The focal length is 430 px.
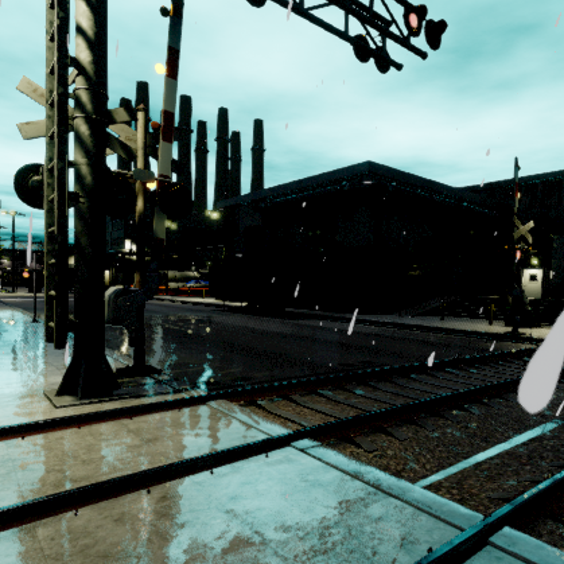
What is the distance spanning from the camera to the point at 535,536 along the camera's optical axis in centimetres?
317

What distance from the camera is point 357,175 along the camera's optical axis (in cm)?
3126

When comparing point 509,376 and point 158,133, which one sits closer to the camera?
point 158,133

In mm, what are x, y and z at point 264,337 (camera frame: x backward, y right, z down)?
(-17393, -666, 2277)

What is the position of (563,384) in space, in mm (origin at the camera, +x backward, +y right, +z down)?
(-9005, 6212, 2266)

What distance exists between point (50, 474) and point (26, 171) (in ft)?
15.8

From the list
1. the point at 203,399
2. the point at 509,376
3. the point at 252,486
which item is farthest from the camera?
the point at 509,376

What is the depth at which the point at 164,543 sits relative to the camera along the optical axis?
9.74 feet

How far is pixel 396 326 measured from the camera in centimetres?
2289

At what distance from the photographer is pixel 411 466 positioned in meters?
4.81

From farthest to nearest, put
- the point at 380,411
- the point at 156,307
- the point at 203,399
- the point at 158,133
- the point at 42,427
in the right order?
the point at 156,307, the point at 158,133, the point at 203,399, the point at 380,411, the point at 42,427

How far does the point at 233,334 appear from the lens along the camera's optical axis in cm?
1809

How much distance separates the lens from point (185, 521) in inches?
128

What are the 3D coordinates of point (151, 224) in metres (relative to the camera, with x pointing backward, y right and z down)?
(-77.25, -22.46, -9.80)

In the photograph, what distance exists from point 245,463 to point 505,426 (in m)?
4.31

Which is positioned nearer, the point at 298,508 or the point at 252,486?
the point at 298,508

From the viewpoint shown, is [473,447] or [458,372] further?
[458,372]

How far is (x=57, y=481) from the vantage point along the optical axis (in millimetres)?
3924

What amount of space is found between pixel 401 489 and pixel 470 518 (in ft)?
2.12

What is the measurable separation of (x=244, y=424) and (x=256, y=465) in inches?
50.9

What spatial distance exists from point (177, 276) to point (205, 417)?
206 ft

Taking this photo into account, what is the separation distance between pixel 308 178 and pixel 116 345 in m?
24.4

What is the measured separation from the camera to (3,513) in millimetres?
3133
